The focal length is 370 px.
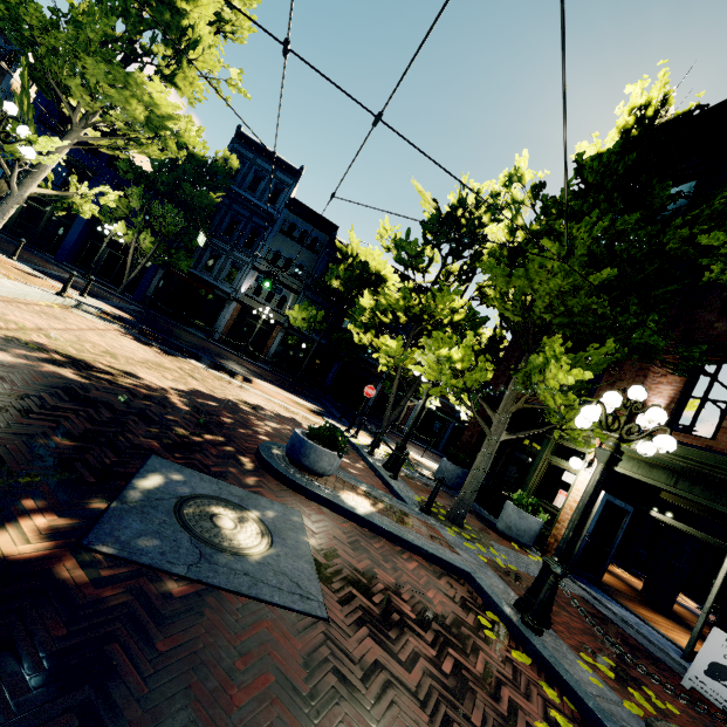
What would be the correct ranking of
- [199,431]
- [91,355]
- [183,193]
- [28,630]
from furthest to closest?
[183,193], [91,355], [199,431], [28,630]

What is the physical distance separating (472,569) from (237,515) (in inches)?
158

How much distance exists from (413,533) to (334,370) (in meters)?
24.3

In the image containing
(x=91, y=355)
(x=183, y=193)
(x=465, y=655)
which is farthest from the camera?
(x=183, y=193)

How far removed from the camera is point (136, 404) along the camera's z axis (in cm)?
609

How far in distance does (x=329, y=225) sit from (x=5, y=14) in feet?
76.2

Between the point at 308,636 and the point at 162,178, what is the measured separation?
25.7 meters

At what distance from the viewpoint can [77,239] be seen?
2493cm

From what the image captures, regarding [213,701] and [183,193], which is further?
[183,193]

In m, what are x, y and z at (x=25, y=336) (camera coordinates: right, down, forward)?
(-5.98, -0.47, 6.59)

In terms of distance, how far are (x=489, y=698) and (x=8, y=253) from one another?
22815 mm

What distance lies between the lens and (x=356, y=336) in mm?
14320

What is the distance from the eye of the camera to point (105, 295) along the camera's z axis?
19.8 metres

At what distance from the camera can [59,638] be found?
6.53 ft

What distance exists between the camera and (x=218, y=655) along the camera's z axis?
7.80ft

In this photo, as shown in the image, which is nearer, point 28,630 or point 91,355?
point 28,630

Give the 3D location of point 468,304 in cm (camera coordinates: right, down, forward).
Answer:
(469, -261, 1677)

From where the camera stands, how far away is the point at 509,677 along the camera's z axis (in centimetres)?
383

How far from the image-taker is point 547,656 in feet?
14.3

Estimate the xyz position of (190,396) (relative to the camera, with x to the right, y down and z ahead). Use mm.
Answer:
(-3878, 733, 8340)

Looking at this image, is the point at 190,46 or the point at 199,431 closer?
the point at 199,431

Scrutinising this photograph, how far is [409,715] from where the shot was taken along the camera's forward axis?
2.68 m

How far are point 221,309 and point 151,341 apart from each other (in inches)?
615
